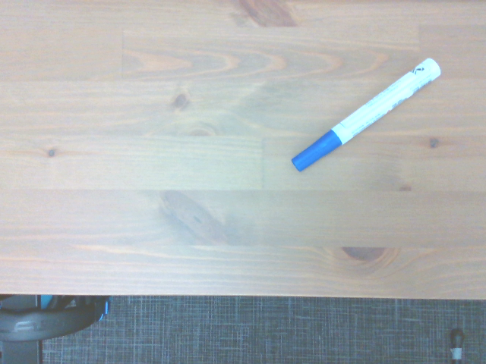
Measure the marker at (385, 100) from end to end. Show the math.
Real size: about 13.6 cm
Endpoints: (295, 165), (437, 64)
Size in the image = sqrt((437 - 295)^2 + (165 - 64)^2) = 174 px
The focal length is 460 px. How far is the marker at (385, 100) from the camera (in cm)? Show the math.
Depth = focal length * real size / size in the image = 460 * 13.6 / 174 = 36.0 cm
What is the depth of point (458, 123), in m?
0.373
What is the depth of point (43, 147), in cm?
38.4
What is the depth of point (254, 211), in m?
0.375
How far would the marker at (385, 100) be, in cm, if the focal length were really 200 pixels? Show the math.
Depth = focal length * real size / size in the image = 200 * 13.6 / 174 = 15.6 cm
